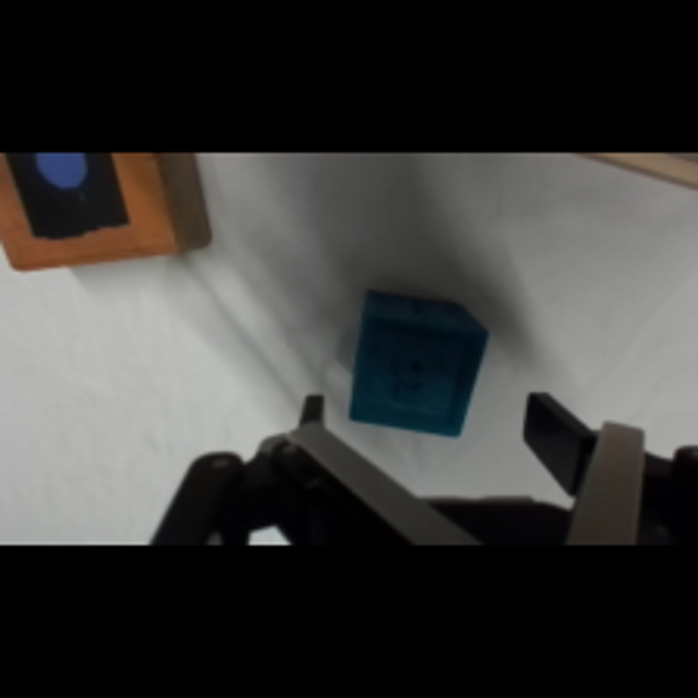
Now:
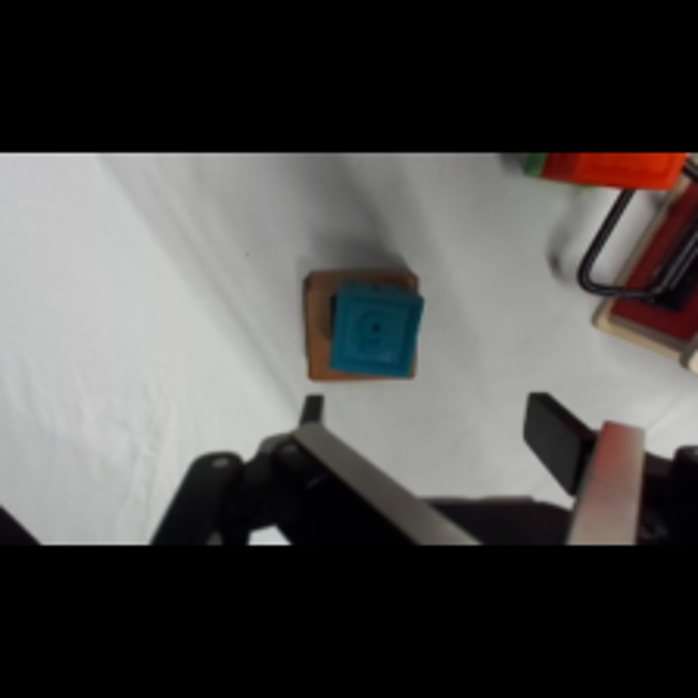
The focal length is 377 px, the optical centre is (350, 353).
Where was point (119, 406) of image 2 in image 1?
out of view
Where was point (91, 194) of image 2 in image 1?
out of view
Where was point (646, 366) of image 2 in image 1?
[647, 201]
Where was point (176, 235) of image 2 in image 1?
out of view
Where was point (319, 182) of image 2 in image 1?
out of view
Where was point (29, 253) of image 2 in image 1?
out of view
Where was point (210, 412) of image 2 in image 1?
out of view
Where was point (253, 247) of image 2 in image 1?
out of view
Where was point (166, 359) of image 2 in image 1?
out of view
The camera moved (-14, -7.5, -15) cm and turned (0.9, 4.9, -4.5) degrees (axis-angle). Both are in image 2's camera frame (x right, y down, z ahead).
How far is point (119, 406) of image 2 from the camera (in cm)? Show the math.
In image 1: out of view, so can't triangulate
Depth: about 36.3 cm
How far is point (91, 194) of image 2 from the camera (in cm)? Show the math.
In image 1: out of view, so can't triangulate
Depth: about 30.3 cm
